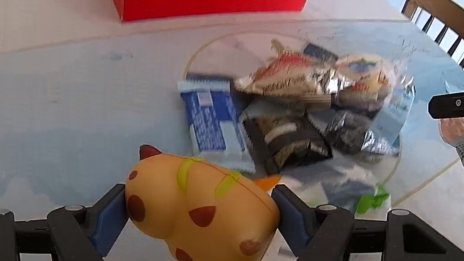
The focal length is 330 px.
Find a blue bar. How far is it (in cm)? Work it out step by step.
Position in the image: (211, 122)
Edges: (189, 132), (239, 119)
Size in the image = √((239 - 189)² + (132 - 119)²) = 52 px
True size ≈ 4.6 cm
Distance from the camera = focal length · true size / size in the image = 330 · 4.6 / 52 = 29.2 cm
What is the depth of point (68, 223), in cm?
8.8
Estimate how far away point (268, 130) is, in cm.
27.1
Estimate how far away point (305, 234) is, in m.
0.099
